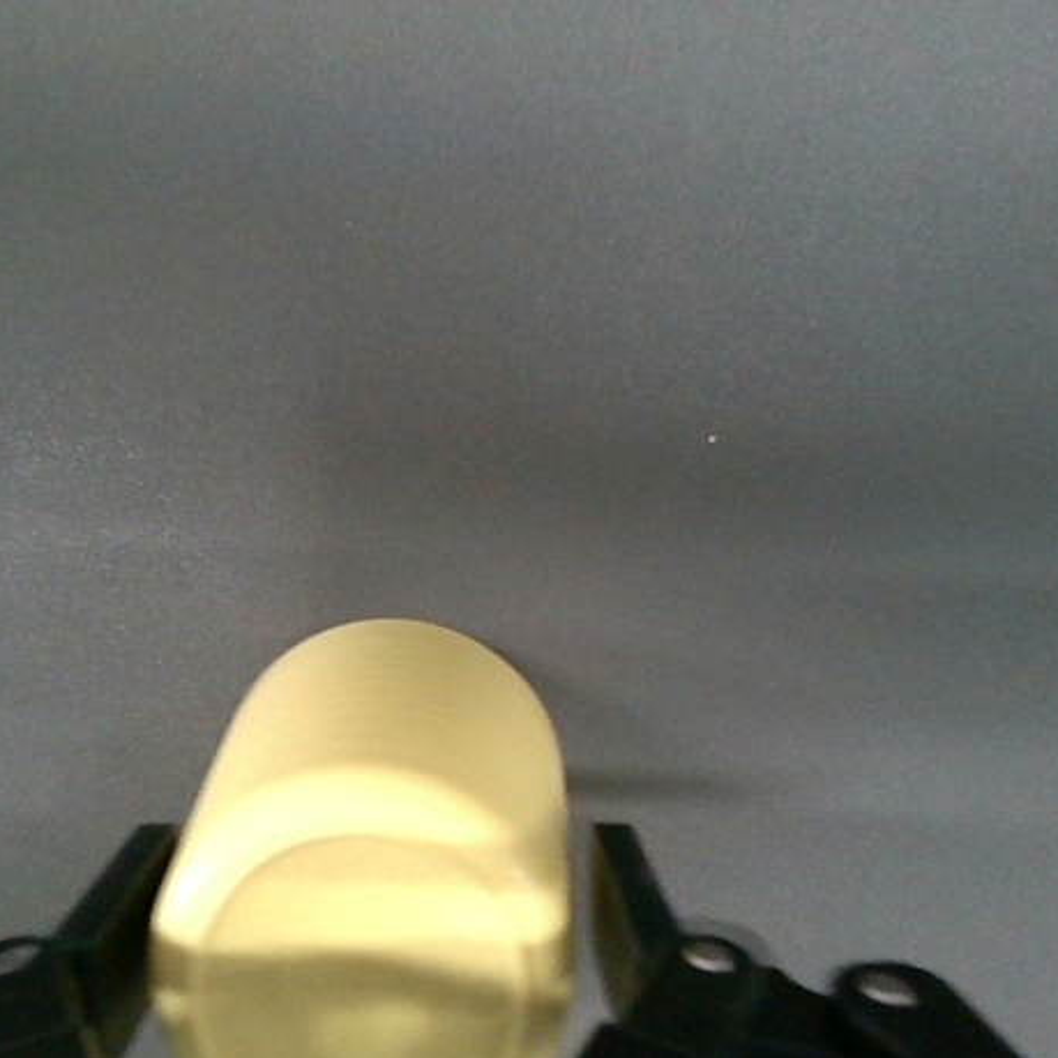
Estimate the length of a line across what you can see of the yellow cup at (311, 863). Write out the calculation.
Actual size ≈ 5.4 cm
Edges: (174, 863), (565, 863)
Size in the image = 565 - 174 = 391 px
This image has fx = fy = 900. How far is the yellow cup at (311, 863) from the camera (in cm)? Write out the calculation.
Distance from the camera = focal length * actual size / size in the image = 900 * 5.4 / 391 = 12.4 cm
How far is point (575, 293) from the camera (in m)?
0.195
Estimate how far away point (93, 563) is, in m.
0.199
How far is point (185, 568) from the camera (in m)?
0.199
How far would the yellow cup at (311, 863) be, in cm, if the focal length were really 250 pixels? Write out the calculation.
Distance from the camera = focal length * actual size / size in the image = 250 * 5.4 / 391 = 3.5 cm
